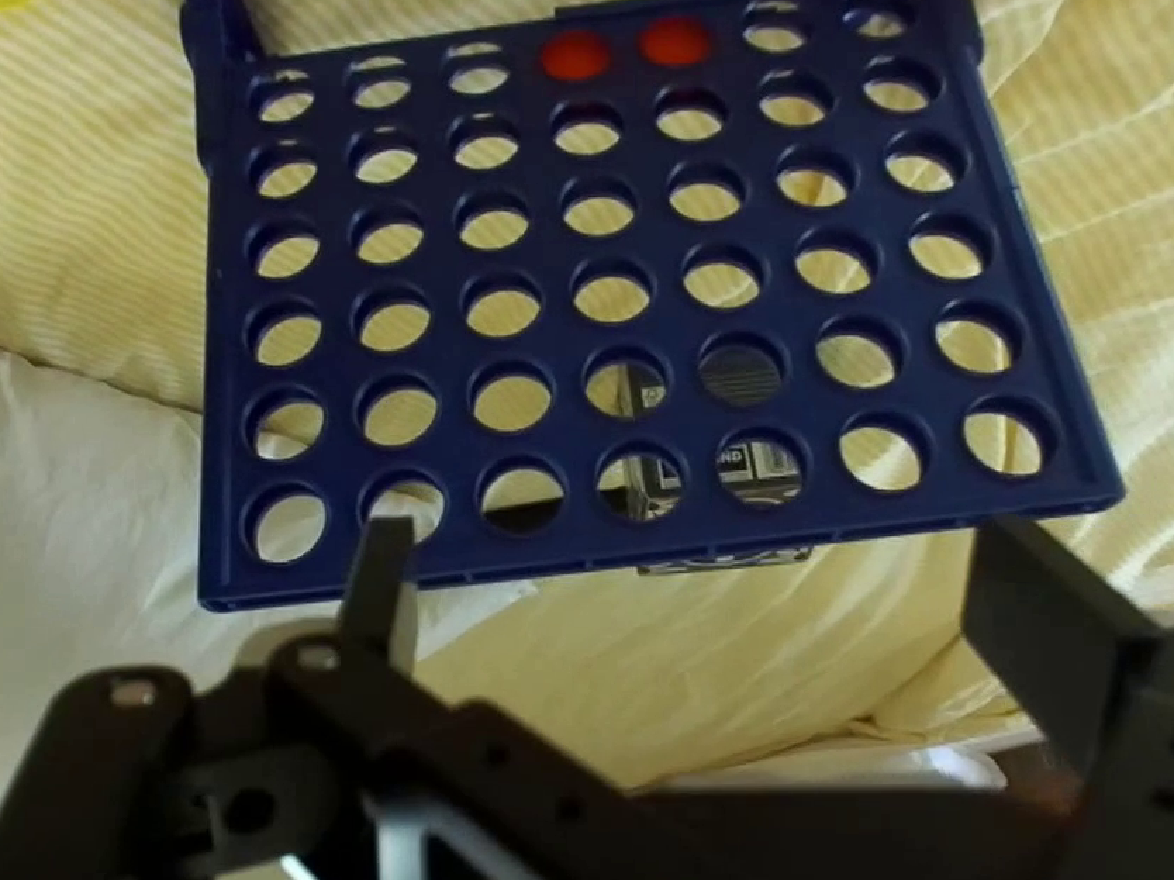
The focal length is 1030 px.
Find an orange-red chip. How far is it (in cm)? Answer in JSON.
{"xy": [676, 41], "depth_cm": 36.8}
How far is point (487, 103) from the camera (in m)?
0.368
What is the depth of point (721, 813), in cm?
9.2
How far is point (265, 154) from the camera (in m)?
0.368
